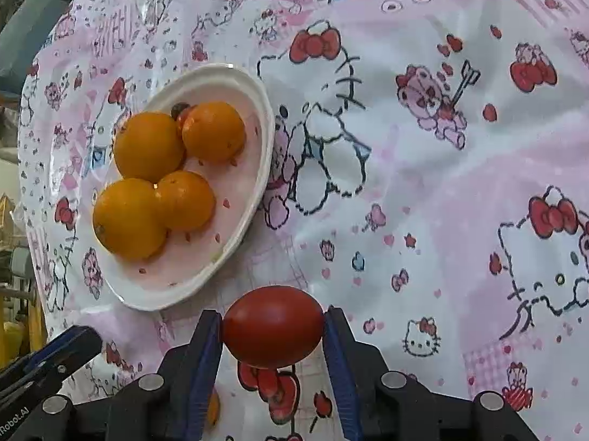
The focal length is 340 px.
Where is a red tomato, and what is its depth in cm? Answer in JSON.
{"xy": [274, 324], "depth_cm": 11.1}
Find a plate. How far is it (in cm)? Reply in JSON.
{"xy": [163, 281], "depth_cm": 23.4}
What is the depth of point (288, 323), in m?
0.111
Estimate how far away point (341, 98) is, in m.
0.176
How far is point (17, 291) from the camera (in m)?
1.186
